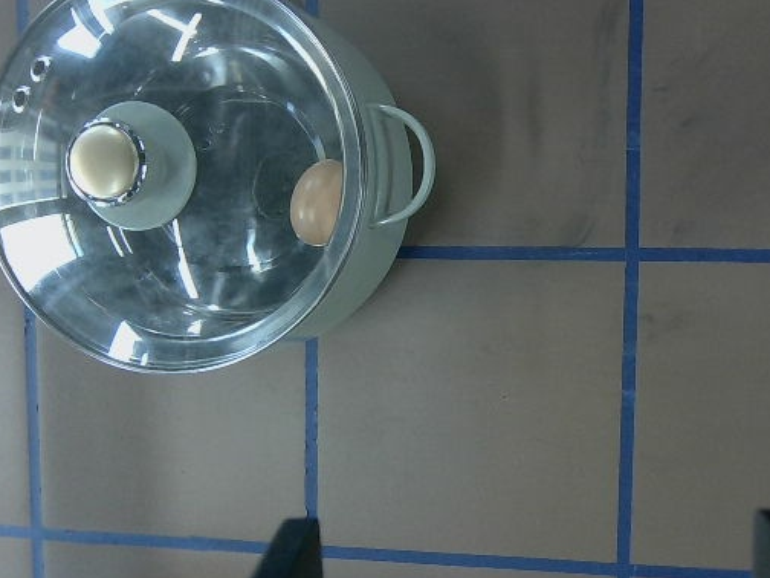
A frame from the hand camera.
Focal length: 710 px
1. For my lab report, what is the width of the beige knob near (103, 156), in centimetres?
3.5 centimetres, roughly.
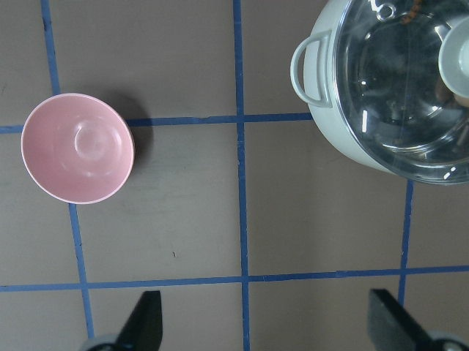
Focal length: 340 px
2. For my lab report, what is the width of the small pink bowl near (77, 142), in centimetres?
13.4 centimetres, roughly.
